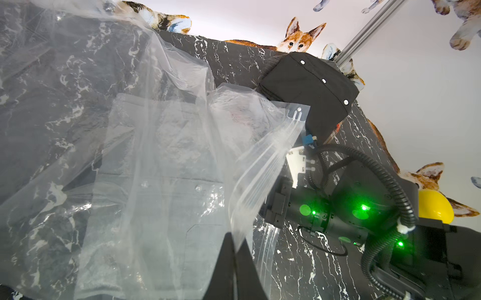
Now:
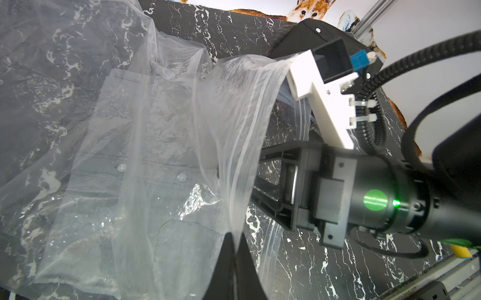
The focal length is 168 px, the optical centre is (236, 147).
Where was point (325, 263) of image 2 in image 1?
[313, 274]
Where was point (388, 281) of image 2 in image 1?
[372, 292]
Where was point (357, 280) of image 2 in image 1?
[343, 290]
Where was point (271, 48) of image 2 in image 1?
[262, 76]
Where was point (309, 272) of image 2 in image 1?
[298, 283]
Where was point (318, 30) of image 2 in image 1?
[302, 62]
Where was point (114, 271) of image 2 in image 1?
[114, 281]
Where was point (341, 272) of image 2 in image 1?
[327, 283]
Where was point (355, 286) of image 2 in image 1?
[341, 296]
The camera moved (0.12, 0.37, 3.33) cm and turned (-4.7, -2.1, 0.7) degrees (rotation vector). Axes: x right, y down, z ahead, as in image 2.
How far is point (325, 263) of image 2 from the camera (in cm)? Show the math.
Match in image 1: (313, 274)
Lens distortion: small, but non-square pixels can throw off triangulation
Depth ≈ 31.9 cm
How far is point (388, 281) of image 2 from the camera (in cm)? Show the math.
Match in image 1: (372, 292)
Lens distortion: small, but non-square pixels can throw off triangulation
Depth ≈ 34.4 cm
